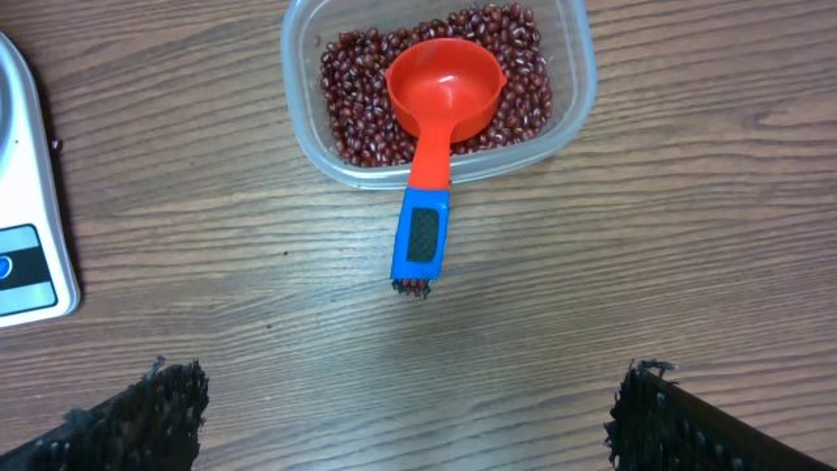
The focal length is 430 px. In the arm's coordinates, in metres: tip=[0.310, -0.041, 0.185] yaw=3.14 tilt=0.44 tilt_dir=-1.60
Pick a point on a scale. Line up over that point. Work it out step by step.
Scale: pixel (39, 287)
Where the gripper would land: (412, 286)
Offset right in the picture ≈ -0.245 m
Offset up in the picture ≈ 0.000 m
Picture right, in the arm's axes = (cos(yaw), sin(yaw)) = (cos(3.14), sin(3.14)) = (-1.000, 0.002)
Picture up, in the arm's axes = (-sin(yaw), cos(yaw)) = (-0.002, -1.000)
Move = offset right · picture right + offset up · picture up = -0.245 · (-1.000, 0.002) + 0.000 · (-0.002, -1.000) = (0.245, 0.000) m
Target = tip + move = (0.310, -0.041) + (0.245, 0.000) = (0.555, -0.041) m
Distance to move = √(0.245² + 0.000²) = 0.245 m
Lined up to begin with (within 0.02 m)? 0.245 ≥ 0.02, so no
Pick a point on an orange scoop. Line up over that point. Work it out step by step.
Orange scoop: pixel (446, 79)
Where the gripper would land: (412, 286)
Offset right in the picture ≈ 0.021 m
Offset up in the picture ≈ 0.132 m
Picture right, in the arm's axes = (cos(yaw), sin(yaw)) = (cos(3.14), sin(3.14)) = (-1.000, 0.002)
Picture up, in the arm's axes = (-sin(yaw), cos(yaw)) = (-0.002, -1.000)
Move = offset right · picture right + offset up · picture up = 0.021 · (-1.000, 0.002) + 0.132 · (-0.002, -1.000) = (-0.021, -0.132) m
Target = tip + move = (0.310, -0.041) + (-0.021, -0.132) = (0.289, -0.173) m
Distance to move = √((-0.021)² + (-0.132)²) = 0.134 m
Lined up to begin with (within 0.02 m)? 0.134 ≥ 0.02, so no
